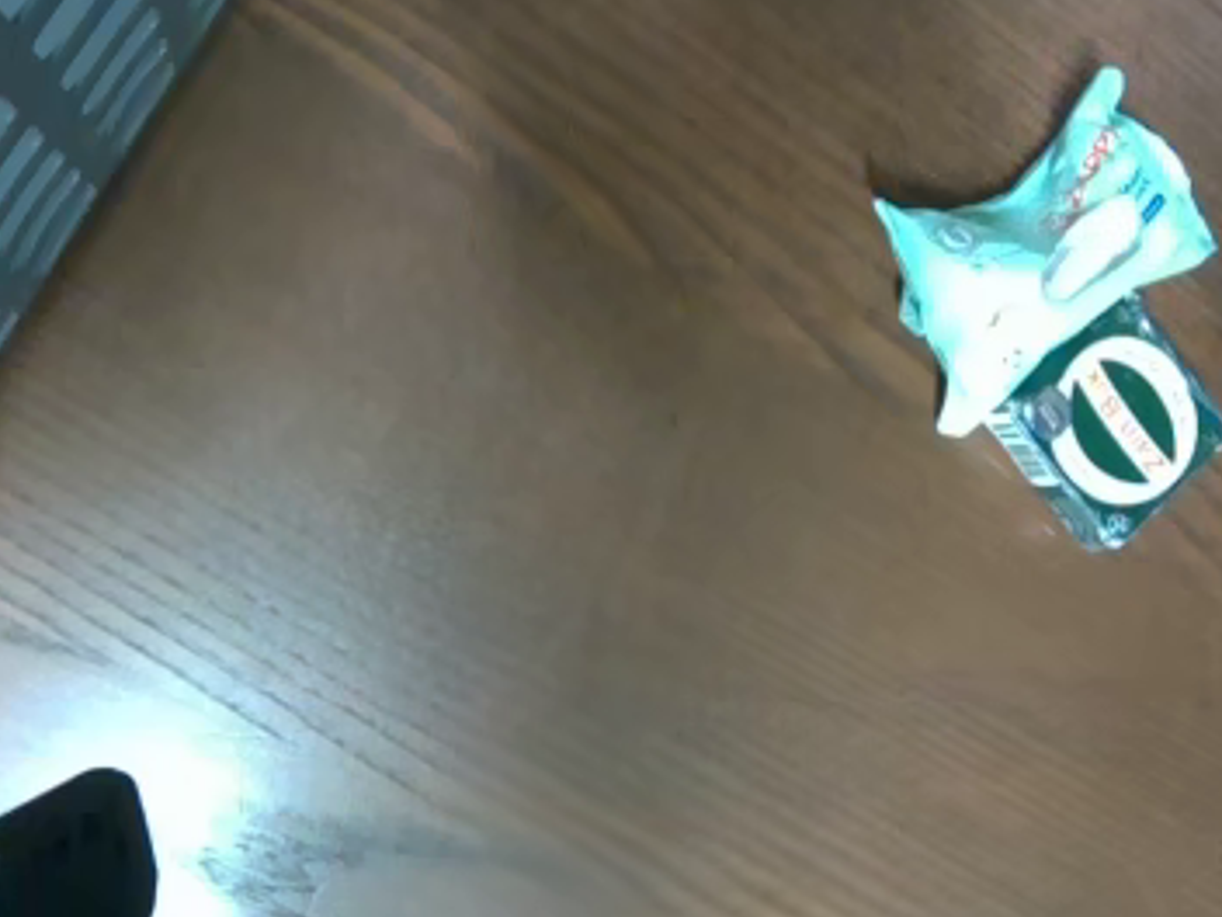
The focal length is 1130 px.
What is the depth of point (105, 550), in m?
0.324
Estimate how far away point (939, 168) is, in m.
0.386
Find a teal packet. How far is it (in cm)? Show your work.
Location: (1112, 425)
Endpoints: (1052, 352), (1169, 495)
Apparent size = √((1169 − 1052)² + (495 − 352)²) = 185 px
Actual size ≈ 6.4 cm
Distance from the camera = focal length × actual size ÷ apparent size = 1130 × 6.4 ÷ 185 = 39.1 cm
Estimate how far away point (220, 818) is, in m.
0.332
